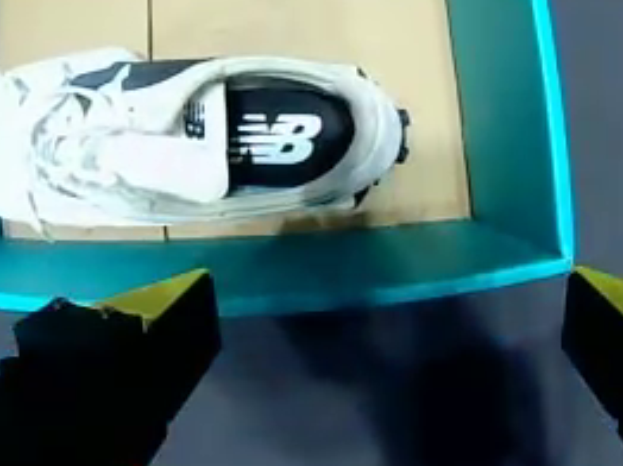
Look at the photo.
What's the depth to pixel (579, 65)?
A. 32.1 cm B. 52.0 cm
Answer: A. 32.1 cm
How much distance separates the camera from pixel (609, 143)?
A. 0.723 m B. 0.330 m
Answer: B. 0.330 m
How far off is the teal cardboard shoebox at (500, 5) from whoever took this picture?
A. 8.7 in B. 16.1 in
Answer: A. 8.7 in
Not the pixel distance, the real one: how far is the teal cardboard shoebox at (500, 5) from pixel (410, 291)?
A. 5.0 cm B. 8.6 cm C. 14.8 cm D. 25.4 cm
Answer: C. 14.8 cm
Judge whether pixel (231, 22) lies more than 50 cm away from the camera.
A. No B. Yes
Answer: A. No
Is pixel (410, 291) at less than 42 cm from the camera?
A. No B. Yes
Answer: B. Yes
